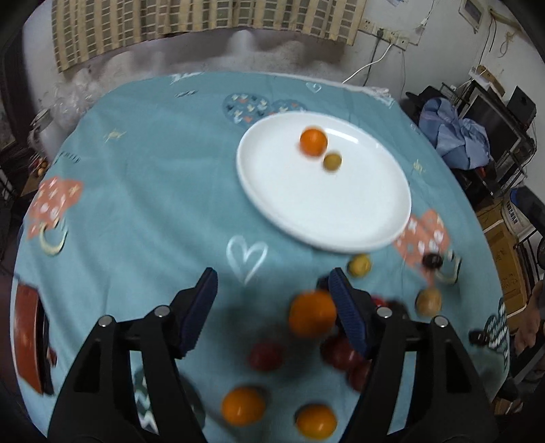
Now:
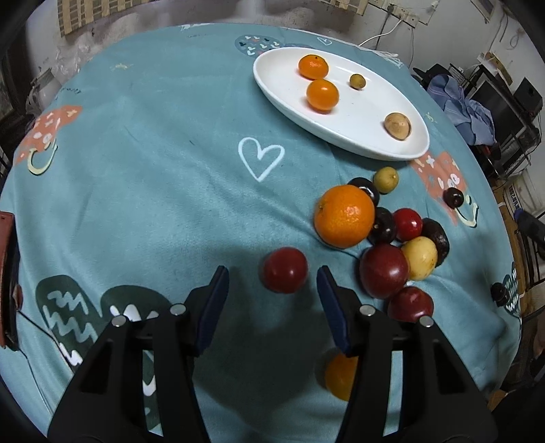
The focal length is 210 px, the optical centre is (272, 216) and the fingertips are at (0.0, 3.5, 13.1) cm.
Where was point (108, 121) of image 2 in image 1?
[109, 208]
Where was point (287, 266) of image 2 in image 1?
[264, 358]
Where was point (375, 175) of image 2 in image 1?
[349, 263]
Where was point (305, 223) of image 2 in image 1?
[282, 319]
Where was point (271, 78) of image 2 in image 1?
[254, 165]
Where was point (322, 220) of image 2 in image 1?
[294, 322]
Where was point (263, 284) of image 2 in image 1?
[249, 366]
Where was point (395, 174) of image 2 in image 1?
[367, 264]
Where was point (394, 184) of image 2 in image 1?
[367, 271]
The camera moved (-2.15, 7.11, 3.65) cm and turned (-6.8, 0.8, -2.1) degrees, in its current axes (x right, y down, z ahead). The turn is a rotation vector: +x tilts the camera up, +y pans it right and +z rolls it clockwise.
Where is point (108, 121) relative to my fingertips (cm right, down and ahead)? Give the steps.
In image 1: (109, 208)
Lens distortion: too large to triangulate
Depth ~ 17.0 cm
Right of the camera ~ -19.3 cm
Down from the camera ~ -11.2 cm
Offset = (right, down, depth) - fingertips = (-19.3, -11.2, 17.0) - (0.0, 3.5, 13.1) = (-19.3, -14.7, 3.9) cm
Is that point where the fingertips would close? no
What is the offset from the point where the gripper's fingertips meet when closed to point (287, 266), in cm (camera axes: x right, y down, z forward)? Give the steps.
In image 1: (264, 358)
Lens distortion: too large to triangulate
Depth ~ 12.4 cm
Right of the camera = (x - centre x) * depth / focal length = (287 - 272) * 12.4 / 210 = 0.9 cm
Down from the camera = (y - centre y) * depth / focal length = (266 - 216) * 12.4 / 210 = 3.0 cm
Offset = (right, down, depth) - fingertips = (0.9, 3.0, 12.4) - (0.0, 3.5, 13.1) = (0.9, -0.5, -0.7) cm
Is that point where the fingertips would close? yes
